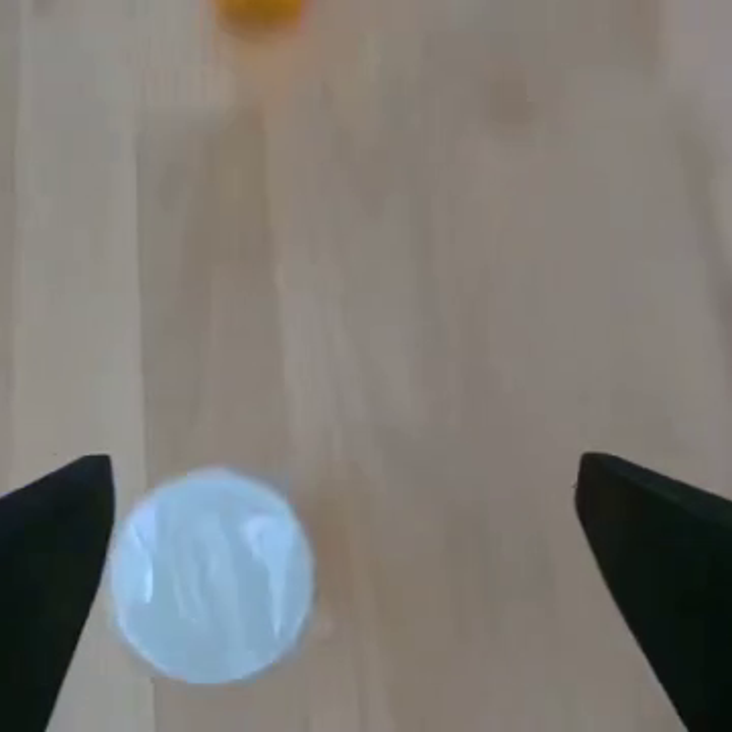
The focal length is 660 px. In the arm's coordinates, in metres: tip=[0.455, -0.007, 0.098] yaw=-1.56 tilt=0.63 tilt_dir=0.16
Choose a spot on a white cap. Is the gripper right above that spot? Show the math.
White cap: pixel (210, 566)
Where the gripper would land: (359, 520)
Offset right in the picture ≈ -0.031 m
Offset up in the picture ≈ -0.013 m
Picture right, in the arm's axes = (cos(yaw), sin(yaw)) = (cos(-1.56), sin(-1.56)) = (0.011, -1.000)
Picture up, in the arm's axes = (-sin(yaw), cos(yaw)) = (1.000, 0.011)
Move = offset right · picture right + offset up · picture up = -0.031 · (0.011, -1.000) + (-0.013) · (1.000, 0.011) = (-0.013, 0.031) m
New position = tip + move = (0.455, -0.007) + (-0.013, 0.031) = (0.442, 0.024) m
Length of the move = √((-0.013)² + 0.031²) = 0.034 m
Lined up (within 0.02 m)? 0.034 ≥ 0.02, so no
